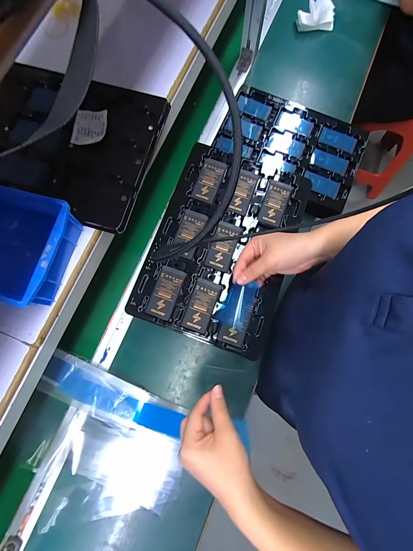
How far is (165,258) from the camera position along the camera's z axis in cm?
44.9

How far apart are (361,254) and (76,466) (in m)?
0.601

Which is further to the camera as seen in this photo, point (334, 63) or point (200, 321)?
point (334, 63)

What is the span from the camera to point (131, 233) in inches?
24.95

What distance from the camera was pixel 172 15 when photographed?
14.7cm

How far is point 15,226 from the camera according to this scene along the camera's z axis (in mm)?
383

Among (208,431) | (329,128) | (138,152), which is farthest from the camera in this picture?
(329,128)

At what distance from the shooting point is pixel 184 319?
0.431 meters

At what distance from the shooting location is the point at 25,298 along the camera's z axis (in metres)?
0.299

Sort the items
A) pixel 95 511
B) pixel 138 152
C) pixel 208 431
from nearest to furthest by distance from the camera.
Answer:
pixel 208 431, pixel 138 152, pixel 95 511

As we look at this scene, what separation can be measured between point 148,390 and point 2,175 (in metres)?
0.439

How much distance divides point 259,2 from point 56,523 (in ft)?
3.696

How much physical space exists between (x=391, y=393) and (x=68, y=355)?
1.802ft

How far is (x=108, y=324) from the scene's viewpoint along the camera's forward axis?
587mm

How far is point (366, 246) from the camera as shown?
246 mm

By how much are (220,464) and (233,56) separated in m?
0.863

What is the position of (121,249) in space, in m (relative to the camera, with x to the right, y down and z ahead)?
(-0.197, -0.060, 0.628)

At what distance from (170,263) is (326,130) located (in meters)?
0.488

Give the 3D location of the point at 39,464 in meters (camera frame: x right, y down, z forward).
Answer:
(-0.317, 0.358, 0.514)

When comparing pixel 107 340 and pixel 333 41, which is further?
pixel 333 41

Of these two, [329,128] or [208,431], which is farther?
[329,128]

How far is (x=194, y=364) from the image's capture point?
1.840ft

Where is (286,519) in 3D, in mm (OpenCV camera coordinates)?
(83, 254, 281)
